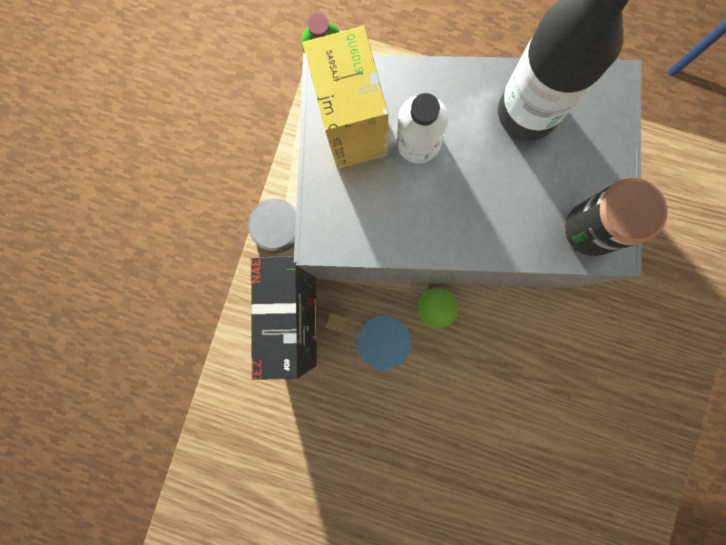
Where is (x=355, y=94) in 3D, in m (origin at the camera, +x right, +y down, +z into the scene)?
(-0.008, -0.175, 0.567)

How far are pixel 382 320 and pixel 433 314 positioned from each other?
94 mm

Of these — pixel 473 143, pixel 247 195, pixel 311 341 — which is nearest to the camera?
pixel 473 143

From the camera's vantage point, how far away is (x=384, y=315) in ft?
3.10

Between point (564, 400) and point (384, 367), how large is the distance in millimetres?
290

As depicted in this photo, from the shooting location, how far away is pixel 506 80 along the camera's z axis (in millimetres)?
711

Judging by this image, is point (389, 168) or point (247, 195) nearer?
point (389, 168)

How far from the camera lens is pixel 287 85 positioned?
73.92 inches

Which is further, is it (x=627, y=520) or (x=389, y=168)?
(x=627, y=520)

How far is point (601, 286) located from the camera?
3.066 feet

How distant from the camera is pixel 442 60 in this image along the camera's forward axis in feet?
2.35

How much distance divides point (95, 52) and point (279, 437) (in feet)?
5.18

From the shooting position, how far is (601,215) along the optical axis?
575 millimetres

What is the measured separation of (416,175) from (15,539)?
183.3cm

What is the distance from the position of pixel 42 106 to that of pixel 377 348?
159.3 centimetres

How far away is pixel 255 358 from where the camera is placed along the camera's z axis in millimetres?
733

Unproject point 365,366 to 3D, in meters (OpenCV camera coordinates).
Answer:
(0.004, 0.152, 0.938)

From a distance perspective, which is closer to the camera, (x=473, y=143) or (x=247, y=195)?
(x=473, y=143)

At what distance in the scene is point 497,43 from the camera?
6.113 ft

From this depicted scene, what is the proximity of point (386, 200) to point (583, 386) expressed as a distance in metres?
0.47

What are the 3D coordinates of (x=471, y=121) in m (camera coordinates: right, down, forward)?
(0.132, -0.185, 0.708)

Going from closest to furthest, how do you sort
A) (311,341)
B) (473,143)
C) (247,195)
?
1. (473,143)
2. (311,341)
3. (247,195)

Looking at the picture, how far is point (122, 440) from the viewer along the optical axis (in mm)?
1804
